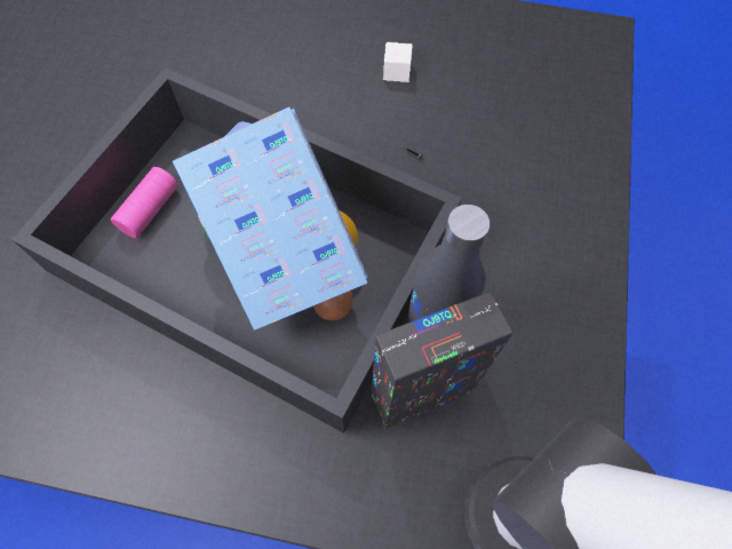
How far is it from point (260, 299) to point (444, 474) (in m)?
0.246

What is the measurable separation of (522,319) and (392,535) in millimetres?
260

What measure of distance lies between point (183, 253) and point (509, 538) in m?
0.445

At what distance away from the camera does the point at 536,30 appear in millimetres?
833

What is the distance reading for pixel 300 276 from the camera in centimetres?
56.6

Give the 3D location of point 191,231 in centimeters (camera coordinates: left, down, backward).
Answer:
(20.1, -4.9, -69.0)

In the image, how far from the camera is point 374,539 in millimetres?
557

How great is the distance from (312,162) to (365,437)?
273 mm

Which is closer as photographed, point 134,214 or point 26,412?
point 26,412

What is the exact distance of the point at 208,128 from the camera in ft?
2.447

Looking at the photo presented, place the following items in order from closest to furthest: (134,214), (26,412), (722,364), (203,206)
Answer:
1. (203,206)
2. (26,412)
3. (134,214)
4. (722,364)

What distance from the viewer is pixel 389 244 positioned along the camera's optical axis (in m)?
0.685

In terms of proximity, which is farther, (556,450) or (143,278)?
(143,278)

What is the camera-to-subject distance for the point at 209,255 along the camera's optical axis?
2.220 ft

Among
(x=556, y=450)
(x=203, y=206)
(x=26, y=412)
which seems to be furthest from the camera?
(x=26, y=412)

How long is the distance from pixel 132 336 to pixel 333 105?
1.238ft

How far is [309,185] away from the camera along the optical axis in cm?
54.9

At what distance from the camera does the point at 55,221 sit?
62.8cm

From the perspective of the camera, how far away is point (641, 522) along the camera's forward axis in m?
0.309

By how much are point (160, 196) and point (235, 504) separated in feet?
1.133

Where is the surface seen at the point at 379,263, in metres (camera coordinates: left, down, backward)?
(-0.015, -0.012, -0.674)

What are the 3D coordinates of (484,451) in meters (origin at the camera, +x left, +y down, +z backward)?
(-0.117, 0.175, -0.591)
